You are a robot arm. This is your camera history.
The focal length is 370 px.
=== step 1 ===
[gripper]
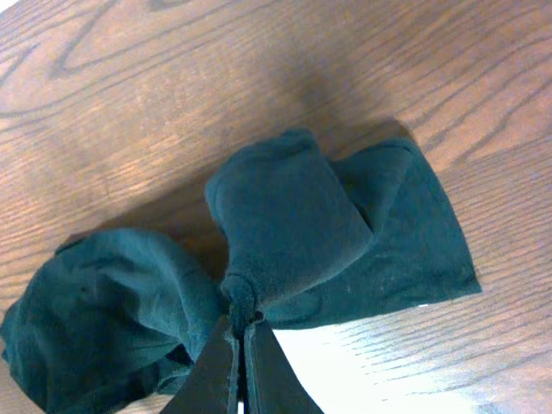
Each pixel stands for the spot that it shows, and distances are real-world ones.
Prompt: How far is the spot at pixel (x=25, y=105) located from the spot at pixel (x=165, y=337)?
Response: 12.1 inches

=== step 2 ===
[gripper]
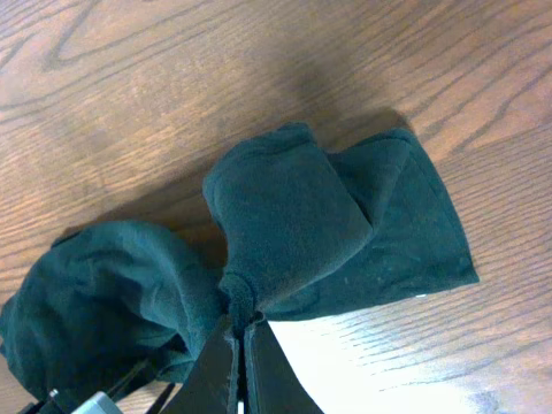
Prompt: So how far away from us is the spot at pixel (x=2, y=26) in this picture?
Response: 15.6 inches

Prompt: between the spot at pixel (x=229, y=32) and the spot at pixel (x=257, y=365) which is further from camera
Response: the spot at pixel (x=229, y=32)

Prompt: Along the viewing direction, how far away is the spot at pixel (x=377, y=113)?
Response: 12.6 inches

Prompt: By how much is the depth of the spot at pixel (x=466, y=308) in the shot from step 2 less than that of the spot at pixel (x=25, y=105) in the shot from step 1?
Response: 3.6 inches

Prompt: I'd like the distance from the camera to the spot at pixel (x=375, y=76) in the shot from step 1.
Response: 12.8 inches

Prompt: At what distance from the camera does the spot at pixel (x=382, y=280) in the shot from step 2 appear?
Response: 12.4 inches

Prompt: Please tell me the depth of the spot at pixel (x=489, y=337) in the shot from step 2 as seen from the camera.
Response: 12.0 inches

